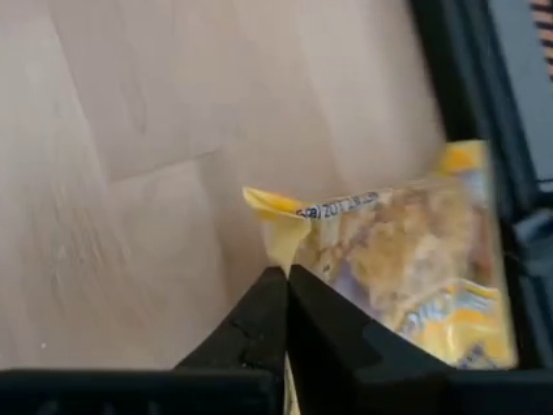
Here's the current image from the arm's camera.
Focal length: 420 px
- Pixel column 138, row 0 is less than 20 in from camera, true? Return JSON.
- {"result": true}
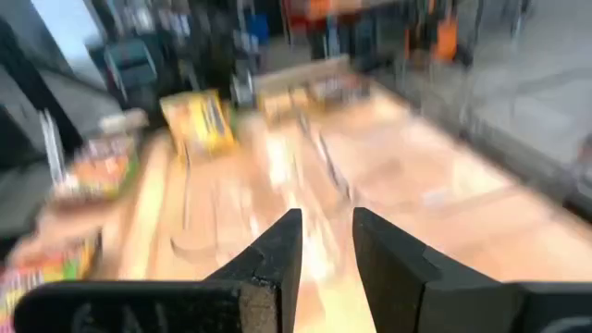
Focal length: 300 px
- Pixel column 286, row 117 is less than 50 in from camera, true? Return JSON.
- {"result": true}
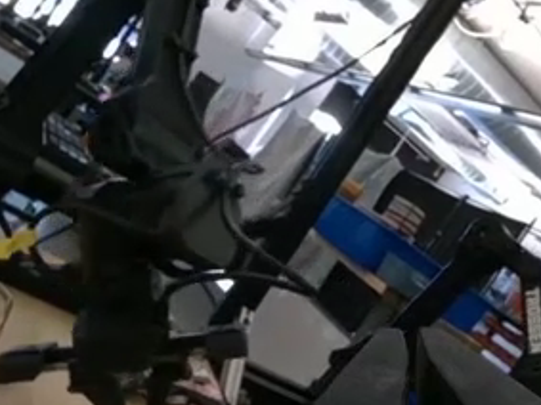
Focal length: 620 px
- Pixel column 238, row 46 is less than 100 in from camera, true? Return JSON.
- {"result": false}
